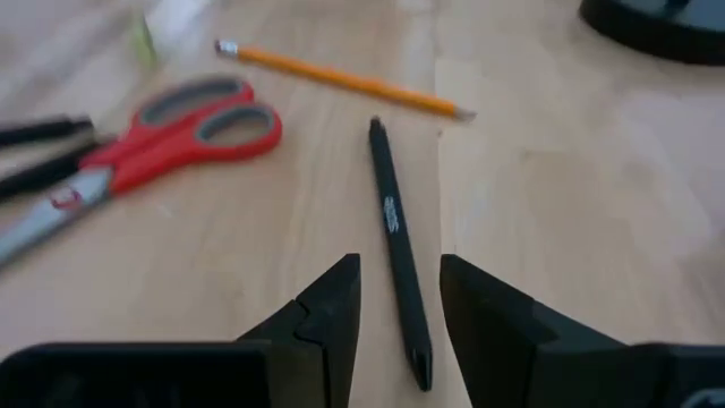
If I slice the image with a vertical cut through the gripper, which piece, left or right, would not contain the scissors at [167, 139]?
Right.

Scanning sideways across the image, starting from which edge, left or right, would the scissors turn up later?
Right.

